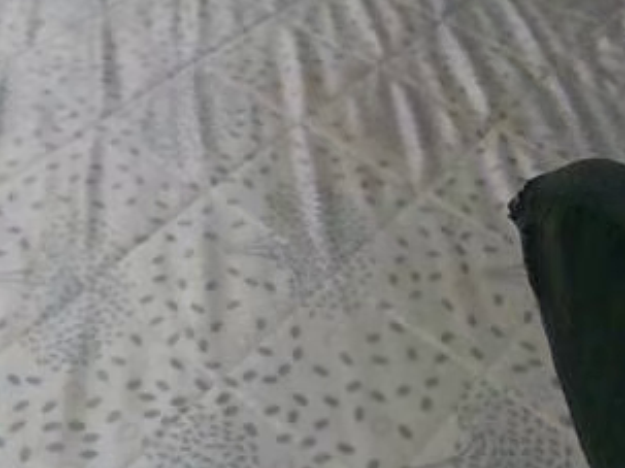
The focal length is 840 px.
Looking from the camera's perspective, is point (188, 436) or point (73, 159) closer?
point (188, 436)

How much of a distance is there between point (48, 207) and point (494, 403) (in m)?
0.271

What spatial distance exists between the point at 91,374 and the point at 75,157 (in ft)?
0.517

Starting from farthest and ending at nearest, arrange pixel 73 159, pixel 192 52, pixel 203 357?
pixel 192 52 → pixel 73 159 → pixel 203 357

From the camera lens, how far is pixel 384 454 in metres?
0.431

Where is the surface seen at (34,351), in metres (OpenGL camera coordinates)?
(-0.145, -0.062, -0.430)

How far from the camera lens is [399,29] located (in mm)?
674

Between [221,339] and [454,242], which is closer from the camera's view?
[221,339]

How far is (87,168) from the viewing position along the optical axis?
1.701 ft

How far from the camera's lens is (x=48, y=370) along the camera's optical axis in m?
0.426

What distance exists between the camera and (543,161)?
0.597 metres

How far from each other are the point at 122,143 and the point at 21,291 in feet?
0.431

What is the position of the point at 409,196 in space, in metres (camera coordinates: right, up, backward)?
(0.060, 0.024, -0.551)

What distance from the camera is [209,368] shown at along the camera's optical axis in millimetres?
443

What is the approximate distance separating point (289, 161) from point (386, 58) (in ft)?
0.474

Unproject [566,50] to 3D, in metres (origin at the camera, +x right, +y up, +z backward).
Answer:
(0.199, 0.147, -0.697)

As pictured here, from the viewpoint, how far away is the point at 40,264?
1.530ft

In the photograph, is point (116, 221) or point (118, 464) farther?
point (116, 221)

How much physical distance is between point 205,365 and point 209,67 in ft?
0.820

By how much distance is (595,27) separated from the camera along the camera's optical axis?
28.74 inches

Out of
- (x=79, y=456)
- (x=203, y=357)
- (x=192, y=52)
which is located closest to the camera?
(x=79, y=456)

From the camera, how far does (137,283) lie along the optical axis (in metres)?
0.470

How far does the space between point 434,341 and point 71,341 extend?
7.72 inches
